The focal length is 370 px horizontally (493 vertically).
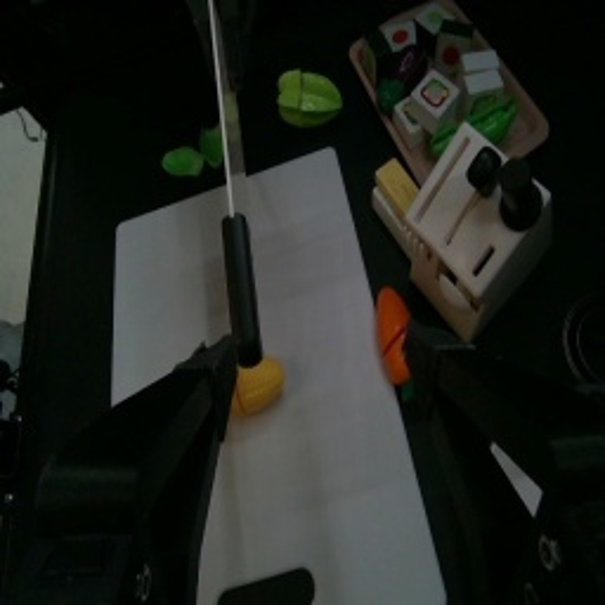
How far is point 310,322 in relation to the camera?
14.60 inches

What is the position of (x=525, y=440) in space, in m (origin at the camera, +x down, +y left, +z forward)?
(0.021, -0.047, 0.079)

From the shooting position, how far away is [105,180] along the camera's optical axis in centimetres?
49.1

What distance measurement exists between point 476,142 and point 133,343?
13.78 inches

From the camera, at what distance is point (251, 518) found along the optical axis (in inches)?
12.47

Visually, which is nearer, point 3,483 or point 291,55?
point 3,483

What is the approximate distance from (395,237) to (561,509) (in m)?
0.331

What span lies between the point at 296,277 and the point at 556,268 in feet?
0.821

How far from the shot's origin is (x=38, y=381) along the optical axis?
397mm

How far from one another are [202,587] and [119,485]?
0.920ft

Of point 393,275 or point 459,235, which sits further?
point 393,275

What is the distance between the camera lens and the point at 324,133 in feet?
1.502

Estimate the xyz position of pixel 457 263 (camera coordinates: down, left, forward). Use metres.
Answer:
(-0.025, -0.107, 0.259)

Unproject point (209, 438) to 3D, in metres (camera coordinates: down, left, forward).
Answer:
(0.031, 0.030, 0.119)

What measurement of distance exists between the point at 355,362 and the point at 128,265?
0.277m

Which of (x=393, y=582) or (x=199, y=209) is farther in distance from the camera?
(x=199, y=209)

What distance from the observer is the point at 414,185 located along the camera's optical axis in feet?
1.220

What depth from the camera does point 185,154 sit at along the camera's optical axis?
1.512 ft

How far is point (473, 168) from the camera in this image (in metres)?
0.203

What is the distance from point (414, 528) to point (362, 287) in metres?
0.171

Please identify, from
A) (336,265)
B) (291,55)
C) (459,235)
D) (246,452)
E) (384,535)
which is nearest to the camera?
(459,235)

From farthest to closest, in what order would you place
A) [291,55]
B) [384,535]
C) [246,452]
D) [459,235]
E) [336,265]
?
[291,55], [336,265], [246,452], [384,535], [459,235]

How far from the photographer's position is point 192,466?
11.3 centimetres
